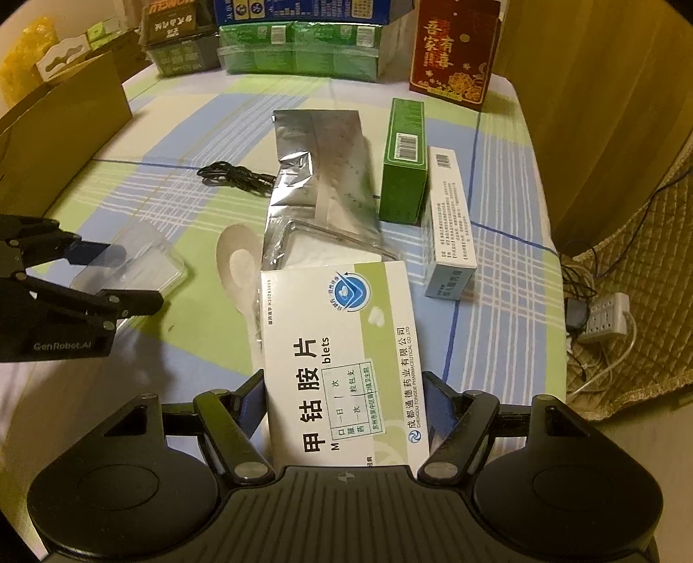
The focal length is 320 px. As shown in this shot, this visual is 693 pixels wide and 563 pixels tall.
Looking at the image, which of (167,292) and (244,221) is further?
(244,221)

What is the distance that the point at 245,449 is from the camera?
0.216 feet

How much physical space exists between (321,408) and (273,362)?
26 millimetres

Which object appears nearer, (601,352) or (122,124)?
(122,124)

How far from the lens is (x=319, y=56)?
370 millimetres

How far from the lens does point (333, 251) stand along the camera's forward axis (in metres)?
0.18

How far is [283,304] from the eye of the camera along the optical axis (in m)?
0.13

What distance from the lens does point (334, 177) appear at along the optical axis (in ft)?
0.70

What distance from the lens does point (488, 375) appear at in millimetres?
188

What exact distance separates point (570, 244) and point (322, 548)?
943mm

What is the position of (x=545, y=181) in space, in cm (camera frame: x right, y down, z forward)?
(46.9, -28.0, 62.1)

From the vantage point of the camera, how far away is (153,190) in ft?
0.91

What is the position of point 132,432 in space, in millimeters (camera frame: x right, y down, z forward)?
(-58, 36, 69)

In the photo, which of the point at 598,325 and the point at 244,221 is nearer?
the point at 244,221

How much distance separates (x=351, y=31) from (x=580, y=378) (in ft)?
2.31

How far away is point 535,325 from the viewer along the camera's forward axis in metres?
0.21

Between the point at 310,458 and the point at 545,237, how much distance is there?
0.26m
